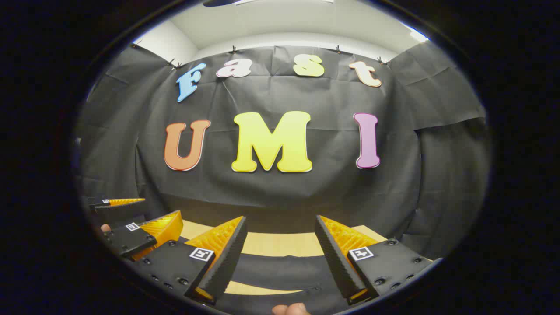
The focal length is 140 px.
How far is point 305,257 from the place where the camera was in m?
0.453

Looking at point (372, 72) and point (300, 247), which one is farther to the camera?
point (372, 72)

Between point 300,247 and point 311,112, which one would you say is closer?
point 300,247

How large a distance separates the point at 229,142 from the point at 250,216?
0.454 m

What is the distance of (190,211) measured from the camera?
577 millimetres

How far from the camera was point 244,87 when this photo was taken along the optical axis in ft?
2.286

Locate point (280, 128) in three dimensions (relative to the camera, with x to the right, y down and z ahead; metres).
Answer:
(0.000, -0.190, 0.708)

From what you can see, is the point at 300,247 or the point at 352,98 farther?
the point at 352,98

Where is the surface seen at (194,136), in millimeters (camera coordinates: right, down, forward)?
(-455, -147, 630)

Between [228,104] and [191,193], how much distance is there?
0.569 meters

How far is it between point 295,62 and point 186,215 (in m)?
1.302

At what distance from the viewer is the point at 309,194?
696mm

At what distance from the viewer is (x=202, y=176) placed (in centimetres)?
62.1

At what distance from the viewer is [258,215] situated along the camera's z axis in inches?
26.91

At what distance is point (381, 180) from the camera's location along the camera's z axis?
2.325 feet

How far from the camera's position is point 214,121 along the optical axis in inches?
25.93

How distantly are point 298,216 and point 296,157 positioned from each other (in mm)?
359

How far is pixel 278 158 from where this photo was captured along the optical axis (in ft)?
2.319

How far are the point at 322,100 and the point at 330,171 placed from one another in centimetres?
47.9

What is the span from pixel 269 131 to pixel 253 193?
0.370 m

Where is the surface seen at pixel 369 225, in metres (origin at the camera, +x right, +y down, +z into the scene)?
(0.594, 0.486, 0.701)
